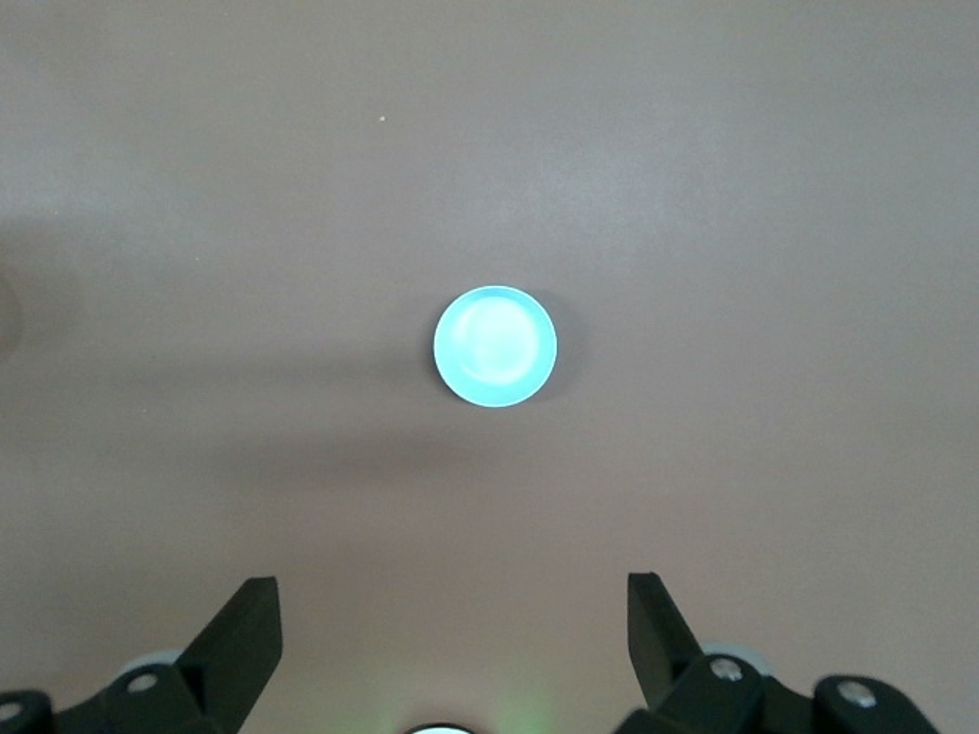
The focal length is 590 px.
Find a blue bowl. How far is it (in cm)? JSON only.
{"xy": [494, 332], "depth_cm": 59.6}
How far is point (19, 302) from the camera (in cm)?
60.3
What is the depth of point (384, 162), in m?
0.581
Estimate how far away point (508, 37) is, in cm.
56.0
